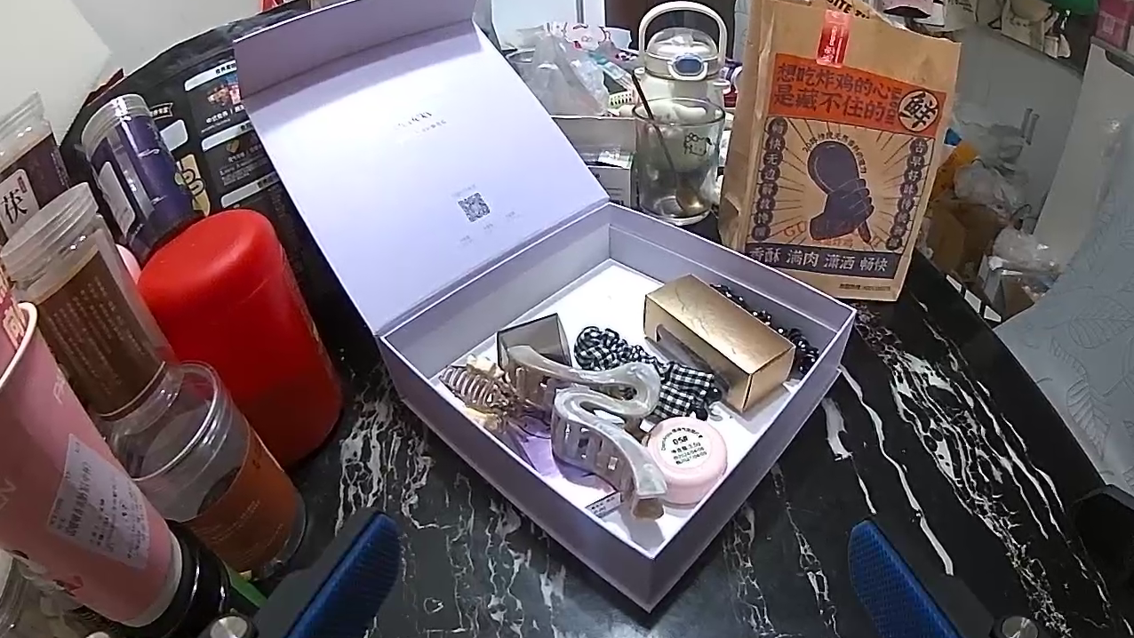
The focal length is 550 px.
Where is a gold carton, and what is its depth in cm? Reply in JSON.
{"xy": [716, 341], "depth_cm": 34.1}
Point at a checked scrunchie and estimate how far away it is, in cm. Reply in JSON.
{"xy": [614, 346], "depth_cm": 35.8}
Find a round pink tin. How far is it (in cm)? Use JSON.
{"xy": [691, 452], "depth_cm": 29.7}
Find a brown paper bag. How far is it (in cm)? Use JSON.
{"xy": [836, 155], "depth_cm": 35.5}
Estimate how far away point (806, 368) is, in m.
0.357
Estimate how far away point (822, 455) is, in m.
0.325
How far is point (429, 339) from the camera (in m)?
0.355
